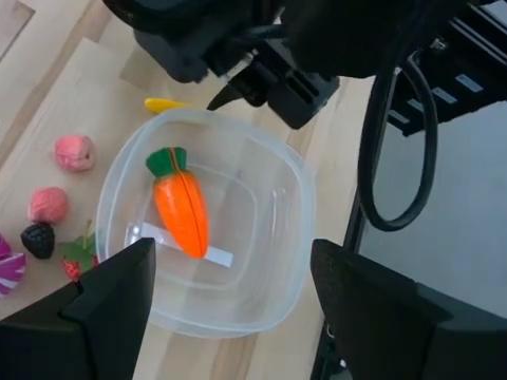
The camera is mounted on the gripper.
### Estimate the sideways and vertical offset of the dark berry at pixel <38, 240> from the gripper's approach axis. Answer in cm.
The alignment correction needed for the dark berry at pixel <38, 240> in the gripper's own frame is 13.1 centimeters left and 6.2 centimeters down.

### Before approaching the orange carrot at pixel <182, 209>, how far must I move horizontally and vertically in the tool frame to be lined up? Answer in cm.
The alignment correction needed for the orange carrot at pixel <182, 209> in the end effector's frame is 2.7 centimeters left and 4.7 centimeters down.

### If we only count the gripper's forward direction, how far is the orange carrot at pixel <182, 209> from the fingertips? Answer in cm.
I'd say 14.9 centimeters.

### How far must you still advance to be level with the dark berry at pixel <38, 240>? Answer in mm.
125 millimeters or so.

